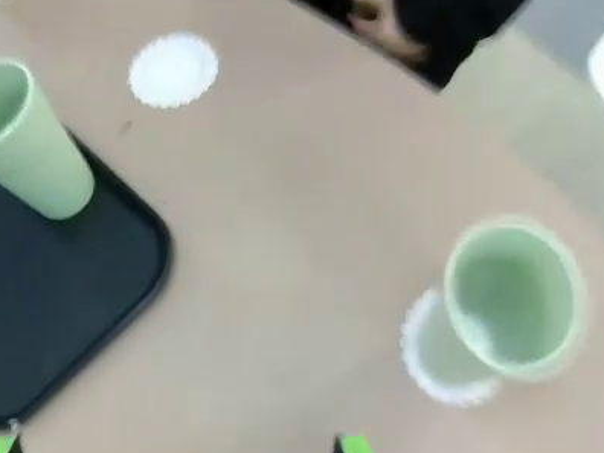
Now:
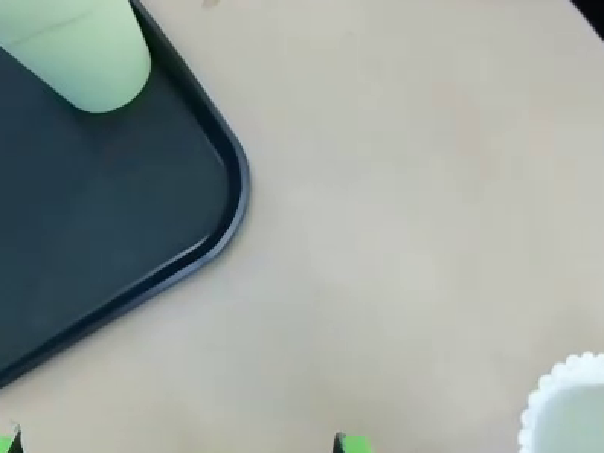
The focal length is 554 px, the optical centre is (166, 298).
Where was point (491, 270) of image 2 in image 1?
[349, 255]
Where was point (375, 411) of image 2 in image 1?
[291, 368]
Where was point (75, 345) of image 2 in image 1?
[76, 376]
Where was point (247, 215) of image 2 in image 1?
[176, 265]
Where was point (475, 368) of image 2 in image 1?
[354, 322]
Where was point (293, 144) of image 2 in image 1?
[196, 211]
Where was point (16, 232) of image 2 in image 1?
[22, 310]
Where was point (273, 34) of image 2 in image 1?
[171, 142]
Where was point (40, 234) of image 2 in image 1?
[39, 308]
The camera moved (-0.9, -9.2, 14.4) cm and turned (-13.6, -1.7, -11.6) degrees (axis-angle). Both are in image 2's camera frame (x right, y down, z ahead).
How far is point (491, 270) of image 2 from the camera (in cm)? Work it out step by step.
Same point in image 1: (349, 255)
Lens distortion: too large to triangulate
Estimated depth ≈ 29.1 cm
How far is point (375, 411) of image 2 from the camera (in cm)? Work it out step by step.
Same point in image 1: (291, 368)
Lens distortion: too large to triangulate
Estimated depth ≈ 30.1 cm
